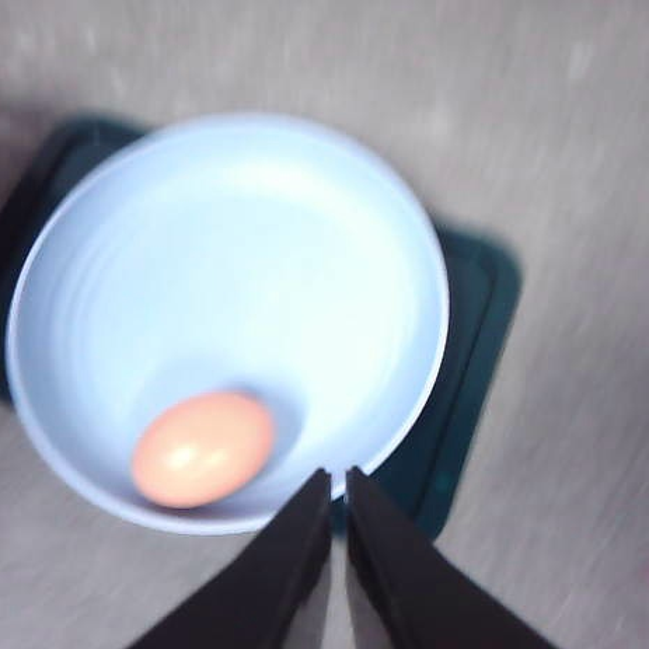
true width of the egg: 4.2 centimetres.
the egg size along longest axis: 5.9 centimetres.
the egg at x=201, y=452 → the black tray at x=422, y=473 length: 9.9 centimetres.
